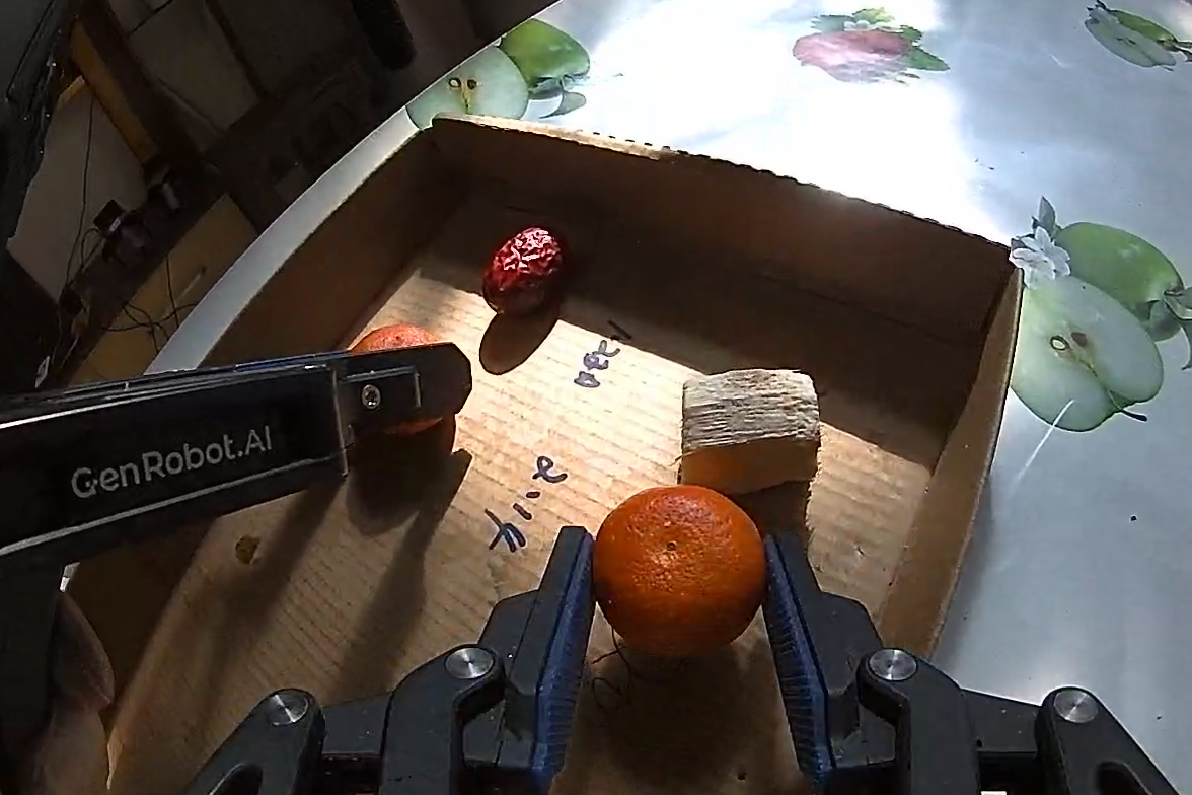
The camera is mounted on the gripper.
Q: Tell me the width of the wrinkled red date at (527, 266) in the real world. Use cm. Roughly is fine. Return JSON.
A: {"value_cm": 3}
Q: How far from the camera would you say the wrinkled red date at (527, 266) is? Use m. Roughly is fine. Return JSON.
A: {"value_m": 0.18}
